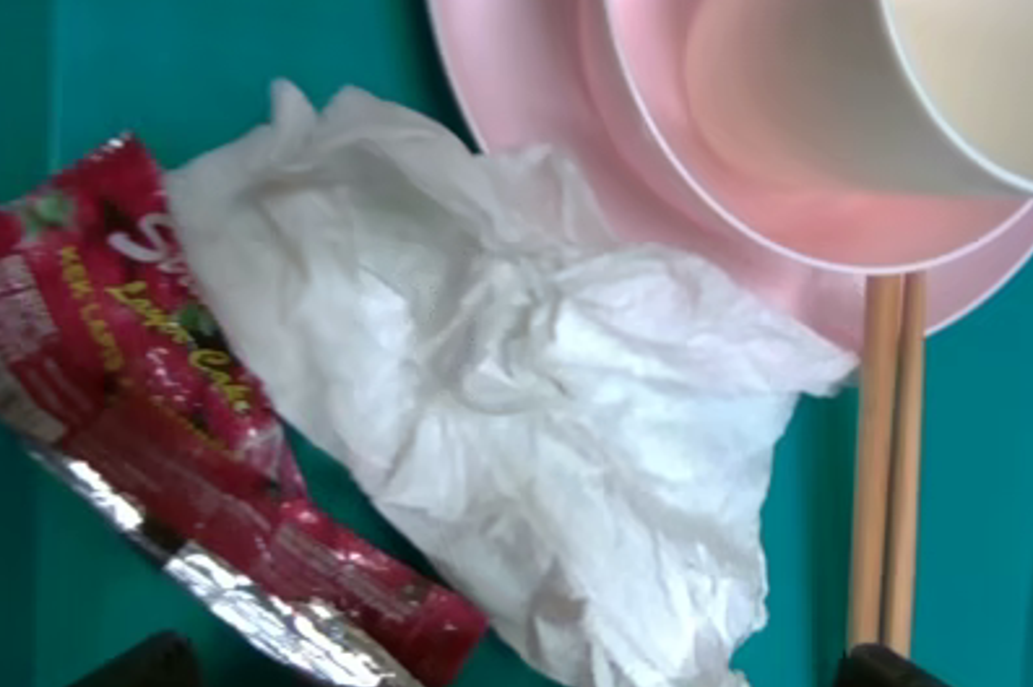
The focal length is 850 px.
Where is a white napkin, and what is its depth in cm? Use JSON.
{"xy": [534, 368], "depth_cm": 16.5}
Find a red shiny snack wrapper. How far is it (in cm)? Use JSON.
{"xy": [37, 284], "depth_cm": 15.5}
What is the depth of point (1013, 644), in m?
0.256
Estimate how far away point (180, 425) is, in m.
0.171
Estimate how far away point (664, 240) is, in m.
0.206
